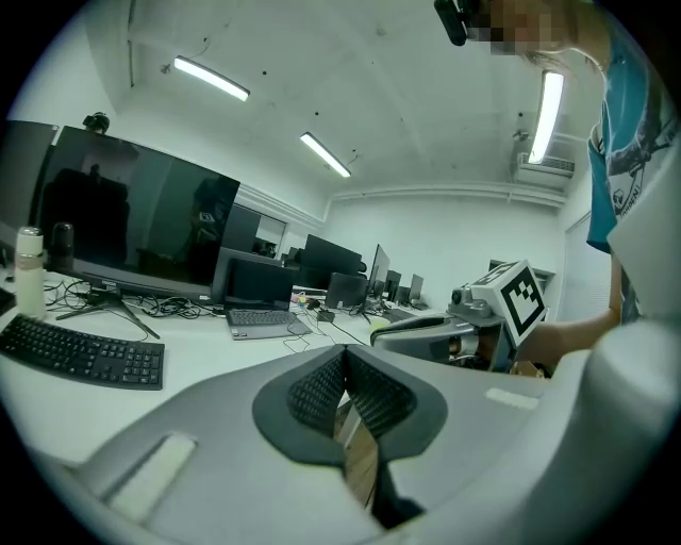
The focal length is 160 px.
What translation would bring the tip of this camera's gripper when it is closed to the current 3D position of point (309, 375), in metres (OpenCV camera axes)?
(-0.023, -0.005, -0.046)

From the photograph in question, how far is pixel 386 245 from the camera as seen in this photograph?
312.1cm

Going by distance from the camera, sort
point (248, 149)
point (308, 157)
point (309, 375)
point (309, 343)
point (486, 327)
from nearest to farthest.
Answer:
1. point (309, 375)
2. point (486, 327)
3. point (309, 343)
4. point (248, 149)
5. point (308, 157)

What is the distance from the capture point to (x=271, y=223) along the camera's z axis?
143.81 inches

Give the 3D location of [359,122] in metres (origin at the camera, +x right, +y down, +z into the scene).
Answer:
(0.257, -2.360, 2.075)

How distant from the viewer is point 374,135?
2265mm

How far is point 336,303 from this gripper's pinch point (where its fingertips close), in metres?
1.041

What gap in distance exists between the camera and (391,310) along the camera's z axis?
1.464 m

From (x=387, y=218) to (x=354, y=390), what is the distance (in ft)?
11.265

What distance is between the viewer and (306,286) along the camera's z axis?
1.092m

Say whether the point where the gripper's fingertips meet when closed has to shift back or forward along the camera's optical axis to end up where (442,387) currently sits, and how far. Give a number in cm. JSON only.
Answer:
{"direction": "back", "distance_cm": 6.2}

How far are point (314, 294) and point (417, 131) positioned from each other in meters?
2.798

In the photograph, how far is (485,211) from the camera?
214.9 cm

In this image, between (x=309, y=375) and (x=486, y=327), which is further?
(x=486, y=327)

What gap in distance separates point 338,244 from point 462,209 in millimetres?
2677

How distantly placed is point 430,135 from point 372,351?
309.5 centimetres

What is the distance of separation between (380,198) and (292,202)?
1997 millimetres

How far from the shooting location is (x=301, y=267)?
1.048m

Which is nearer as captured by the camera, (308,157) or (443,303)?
(443,303)

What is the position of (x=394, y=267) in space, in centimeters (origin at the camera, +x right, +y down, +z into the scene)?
(96.5, -0.6, 295.9)

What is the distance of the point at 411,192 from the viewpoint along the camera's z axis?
283.3 centimetres

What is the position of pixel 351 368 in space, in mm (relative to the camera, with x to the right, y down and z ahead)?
(5, 64, 91)

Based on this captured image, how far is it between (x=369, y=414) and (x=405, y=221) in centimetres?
330.0

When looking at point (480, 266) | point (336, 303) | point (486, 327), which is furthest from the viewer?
point (480, 266)

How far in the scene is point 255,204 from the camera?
10.099 feet

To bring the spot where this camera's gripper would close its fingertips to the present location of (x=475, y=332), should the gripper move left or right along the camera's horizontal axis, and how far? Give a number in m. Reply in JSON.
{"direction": "right", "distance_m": 0.121}

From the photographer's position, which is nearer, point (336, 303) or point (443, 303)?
point (336, 303)
